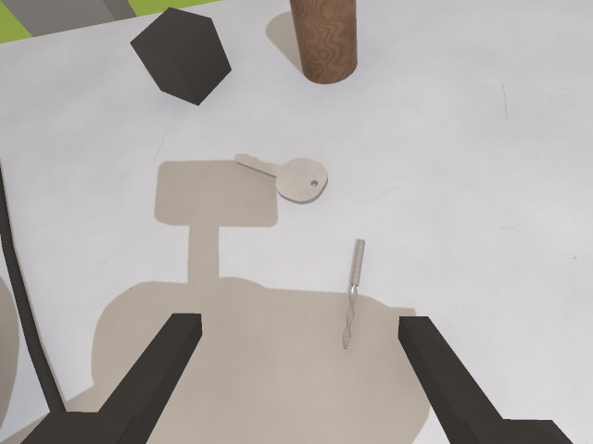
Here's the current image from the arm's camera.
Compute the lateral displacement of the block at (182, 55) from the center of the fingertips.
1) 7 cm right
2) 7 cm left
2
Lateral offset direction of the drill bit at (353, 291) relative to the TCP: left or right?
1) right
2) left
1
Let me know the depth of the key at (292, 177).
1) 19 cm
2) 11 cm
1
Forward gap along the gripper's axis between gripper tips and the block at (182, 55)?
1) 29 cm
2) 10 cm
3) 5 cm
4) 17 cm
2
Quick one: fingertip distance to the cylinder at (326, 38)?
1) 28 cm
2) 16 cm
2
